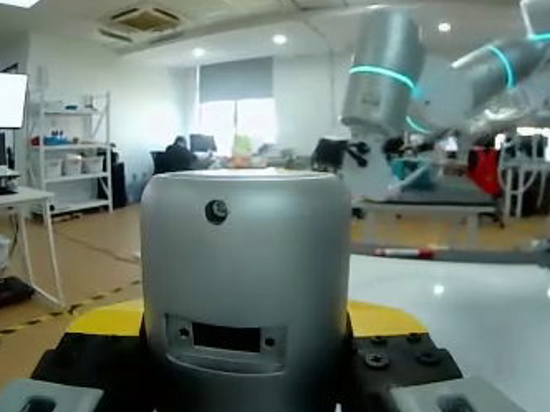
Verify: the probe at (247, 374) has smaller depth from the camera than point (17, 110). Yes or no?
Yes.

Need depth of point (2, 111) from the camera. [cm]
About 162.2 cm.

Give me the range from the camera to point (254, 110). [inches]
About 208.8 in.

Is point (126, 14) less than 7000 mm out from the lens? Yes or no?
Yes.

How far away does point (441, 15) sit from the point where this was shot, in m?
About 3.366 m.

